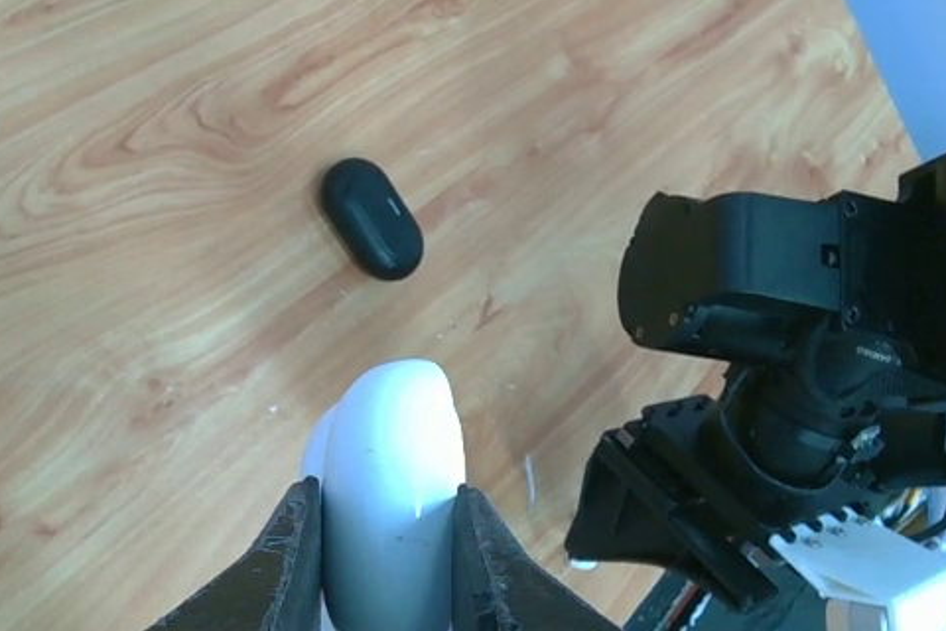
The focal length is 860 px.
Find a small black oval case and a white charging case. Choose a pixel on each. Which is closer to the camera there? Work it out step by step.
Small black oval case: at (371, 217), depth ≈ 42.8 cm
White charging case: at (397, 515), depth ≈ 13.1 cm
Comparison: 13.1 < 42.8
Closer to the camera: white charging case
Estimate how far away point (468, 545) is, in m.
0.119
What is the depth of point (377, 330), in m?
0.449
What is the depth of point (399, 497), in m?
0.131
